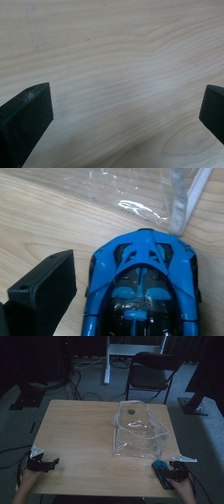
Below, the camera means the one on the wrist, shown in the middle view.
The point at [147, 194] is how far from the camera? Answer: 16.9 centimeters
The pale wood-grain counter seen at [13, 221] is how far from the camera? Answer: 19.7 centimeters
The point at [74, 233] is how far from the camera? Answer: 17.0 centimeters
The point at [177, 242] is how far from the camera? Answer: 12.0 centimeters
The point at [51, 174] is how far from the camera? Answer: 21.7 centimeters
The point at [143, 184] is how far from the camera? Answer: 17.6 centimeters
